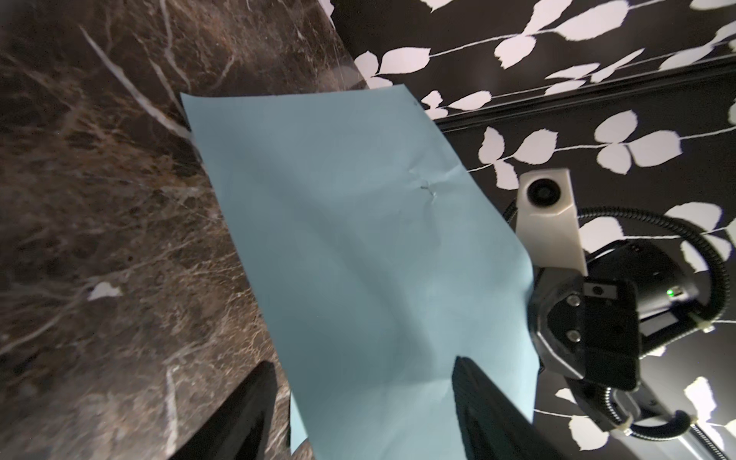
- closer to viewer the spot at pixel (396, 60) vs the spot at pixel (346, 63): the spot at pixel (346, 63)
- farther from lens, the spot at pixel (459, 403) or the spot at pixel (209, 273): the spot at pixel (209, 273)
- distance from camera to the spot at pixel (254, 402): 7.7 cm
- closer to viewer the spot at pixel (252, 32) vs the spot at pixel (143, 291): the spot at pixel (143, 291)
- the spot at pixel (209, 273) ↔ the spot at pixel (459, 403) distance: 12.5 cm
